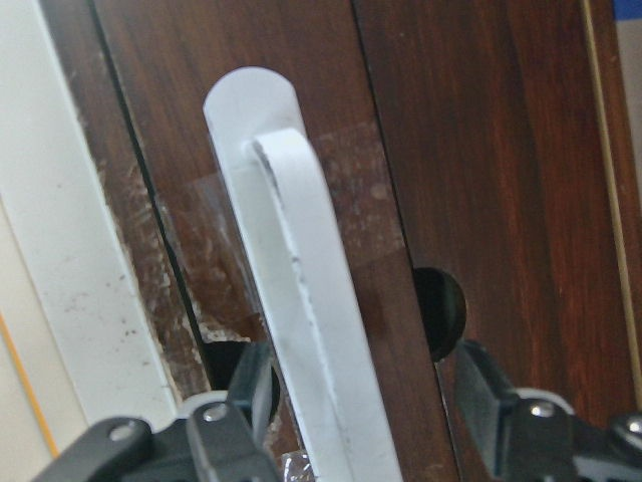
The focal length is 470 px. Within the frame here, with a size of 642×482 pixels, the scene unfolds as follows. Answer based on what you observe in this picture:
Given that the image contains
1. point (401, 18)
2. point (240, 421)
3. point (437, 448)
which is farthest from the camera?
point (437, 448)

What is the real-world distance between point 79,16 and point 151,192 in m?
0.053

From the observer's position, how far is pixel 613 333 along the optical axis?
21.0cm

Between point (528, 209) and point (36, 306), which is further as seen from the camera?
point (528, 209)

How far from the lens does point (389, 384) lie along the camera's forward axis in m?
0.177

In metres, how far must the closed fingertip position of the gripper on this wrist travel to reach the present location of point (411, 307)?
0.029

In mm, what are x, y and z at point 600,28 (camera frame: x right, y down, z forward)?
(110, -85, 189)

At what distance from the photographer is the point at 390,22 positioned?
0.163 meters

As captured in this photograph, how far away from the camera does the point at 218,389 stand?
159 mm

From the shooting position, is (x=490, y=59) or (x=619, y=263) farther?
(x=619, y=263)

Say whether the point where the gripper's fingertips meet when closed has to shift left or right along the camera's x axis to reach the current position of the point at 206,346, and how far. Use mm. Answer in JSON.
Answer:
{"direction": "left", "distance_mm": 52}

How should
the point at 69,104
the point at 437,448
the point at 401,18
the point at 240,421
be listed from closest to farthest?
the point at 240,421 < the point at 69,104 < the point at 401,18 < the point at 437,448

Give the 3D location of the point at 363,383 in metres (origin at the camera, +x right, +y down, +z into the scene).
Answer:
(0.010, 0.041, 0.134)

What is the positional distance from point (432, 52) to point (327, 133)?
50mm

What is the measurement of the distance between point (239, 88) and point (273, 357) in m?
0.089

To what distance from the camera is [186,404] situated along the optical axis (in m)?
0.150

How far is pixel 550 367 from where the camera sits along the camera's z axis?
201 mm

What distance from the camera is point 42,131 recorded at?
0.137 m

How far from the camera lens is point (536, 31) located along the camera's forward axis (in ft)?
0.594

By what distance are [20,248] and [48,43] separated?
2.38 inches

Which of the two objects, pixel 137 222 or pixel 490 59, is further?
pixel 490 59

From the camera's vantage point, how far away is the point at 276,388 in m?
0.162

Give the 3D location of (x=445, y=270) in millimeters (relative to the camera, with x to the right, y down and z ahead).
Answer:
(45, 12, 181)

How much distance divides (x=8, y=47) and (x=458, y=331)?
177mm

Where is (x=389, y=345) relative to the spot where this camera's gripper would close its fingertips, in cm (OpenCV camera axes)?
(1.1, 0.1, 1.6)

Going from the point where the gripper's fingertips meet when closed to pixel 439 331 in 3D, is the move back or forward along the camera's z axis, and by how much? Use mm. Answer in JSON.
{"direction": "forward", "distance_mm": 24}

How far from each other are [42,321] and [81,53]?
0.266ft
